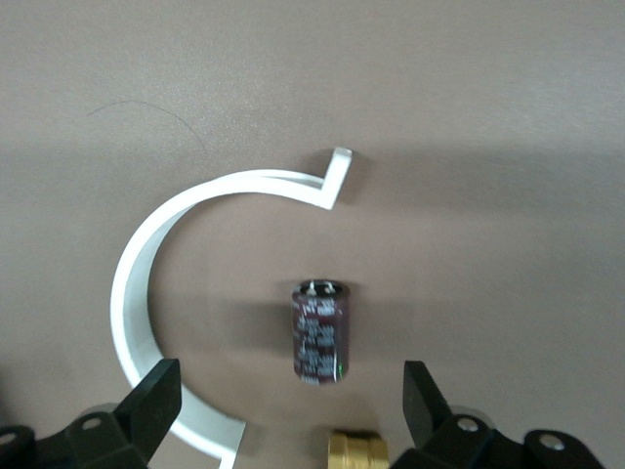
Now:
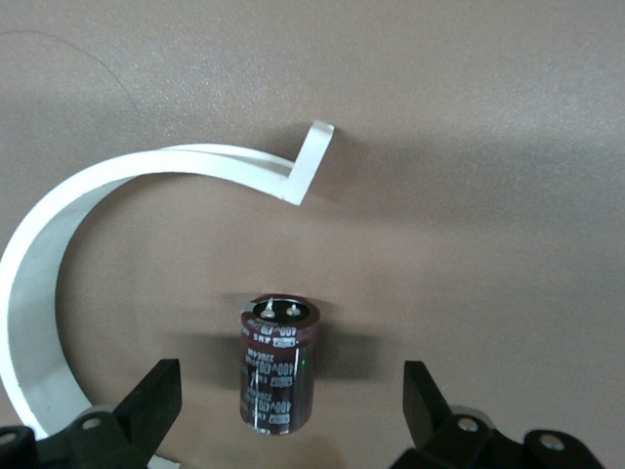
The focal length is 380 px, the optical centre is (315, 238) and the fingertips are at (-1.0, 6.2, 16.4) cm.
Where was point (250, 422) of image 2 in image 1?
[302, 375]
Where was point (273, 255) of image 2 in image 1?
[311, 249]
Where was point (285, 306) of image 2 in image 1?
[323, 286]
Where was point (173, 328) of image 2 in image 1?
[237, 312]
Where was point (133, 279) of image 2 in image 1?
[205, 276]
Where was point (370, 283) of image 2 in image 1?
[388, 265]
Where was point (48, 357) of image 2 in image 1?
[145, 339]
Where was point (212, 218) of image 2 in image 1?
[263, 224]
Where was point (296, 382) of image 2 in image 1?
[336, 343]
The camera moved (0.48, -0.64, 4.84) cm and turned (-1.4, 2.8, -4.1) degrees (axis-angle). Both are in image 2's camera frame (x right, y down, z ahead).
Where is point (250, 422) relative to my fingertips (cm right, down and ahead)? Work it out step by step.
In image 1: (302, 375)
Lens distortion: small
Corrected for the turn = (302, 375) rotated by (1.4, -2.8, 4.1) degrees = (274, 363)
Shift in y = 363 - 422 = -59 px
Pixels from centre = 363 - 238 = 125 px
Depth = (focal length * move down - pixels from centre * move ahead) / shift = (380 * (-0.64) - 125 * 4.84) / (-59) = (-243.2 - 605) / (-59) = -848.2 / (-59) = 14.4 cm
Right of the camera = (x - centre x) * depth / focal length = (250 - 315) * 14.4 / 380 = -2.5 cm
Down from the camera = (y - centre y) * depth / focal length = (422 - 238) * 14.4 / 380 = 7.0 cm
Offset = (right, down, depth) - fingertips = (-2.5, 7.0, 14.4) - (-1.0, 6.2, 16.4) = (-1.5, 0.8, -2.0) cm
Is that point where the fingertips would close? yes
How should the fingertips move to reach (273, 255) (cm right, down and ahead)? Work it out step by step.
In image 1: (311, 249)
Lens distortion: small
Corrected for the turn = (311, 249) rotated by (1.4, -2.8, 4.1) degrees = (292, 239)
Shift in x = 292 - 273 = 19 px
Pixels from centre = 292 - 315 = -23 px
Depth = (focal length * move right - pixels from centre * move ahead) / shift = (380 * 0.48 - (-23) * 4.84) / 19 = (182.4 - (-111.32)) / 19 = 293.72 / 19 = 15.5 cm
Right of the camera = (x - centre x) * depth / focal length = (273 - 315) * 15.5 / 380 = -1.7 cm
Down from the camera = (y - centre y) * depth / focal length = (255 - 238) * 15.5 / 380 = 0.7 cm
Offset = (right, down, depth) - fingertips = (-1.7, 0.7, 15.5) - (-1.0, 6.2, 16.4) = (-0.7, -5.5, -0.9) cm
Is that point where the fingertips would close? no
